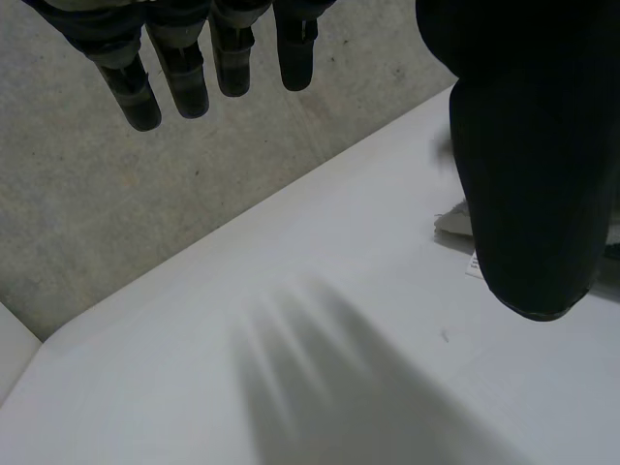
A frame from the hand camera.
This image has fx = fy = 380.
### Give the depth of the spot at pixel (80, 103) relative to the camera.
About 22.3 in.

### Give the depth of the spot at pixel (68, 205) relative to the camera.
About 23.4 in.

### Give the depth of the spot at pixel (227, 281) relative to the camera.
About 18.0 in.

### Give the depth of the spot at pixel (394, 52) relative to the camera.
About 28.2 in.

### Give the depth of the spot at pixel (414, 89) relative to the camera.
About 29.4 in.

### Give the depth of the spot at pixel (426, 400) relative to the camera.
About 7.9 in.

